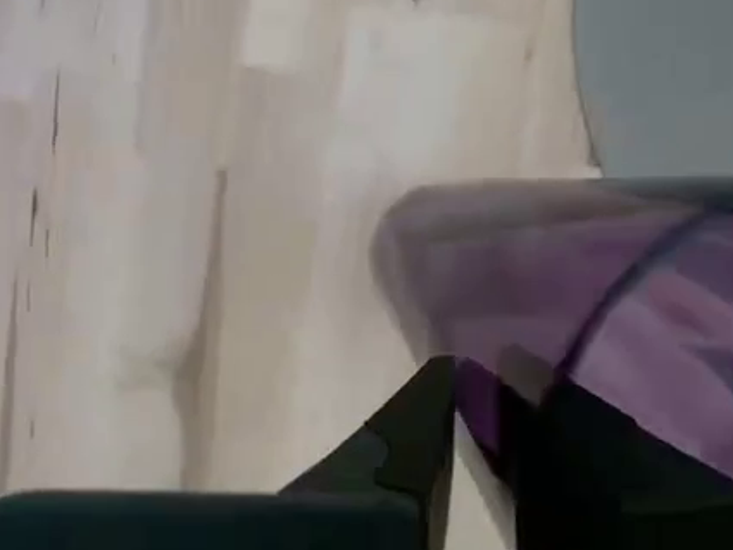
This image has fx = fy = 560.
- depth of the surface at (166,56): 0.262 meters
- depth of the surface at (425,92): 0.261 meters
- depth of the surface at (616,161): 0.261 meters
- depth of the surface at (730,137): 0.259 meters
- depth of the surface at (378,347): 0.273 meters
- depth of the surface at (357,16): 0.259 meters
